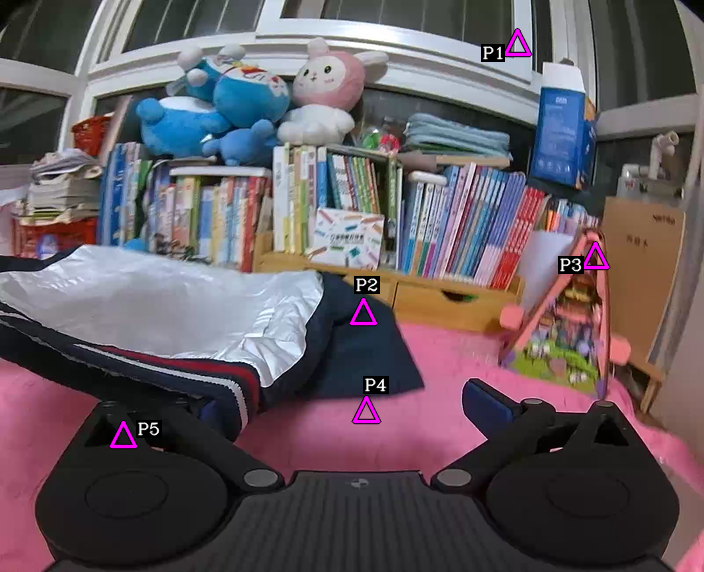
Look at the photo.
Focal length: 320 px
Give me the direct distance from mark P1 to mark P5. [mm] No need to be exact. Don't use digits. nine hundred twelve millimetres
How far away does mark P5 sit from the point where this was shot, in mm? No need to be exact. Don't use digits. sixty millimetres
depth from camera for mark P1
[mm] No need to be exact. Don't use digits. five hundred thirty-seven millimetres
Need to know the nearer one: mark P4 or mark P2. mark P4
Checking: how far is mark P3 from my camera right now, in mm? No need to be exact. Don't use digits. three hundred fifty-three millimetres
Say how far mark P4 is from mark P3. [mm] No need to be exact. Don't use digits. three hundred forty-seven millimetres
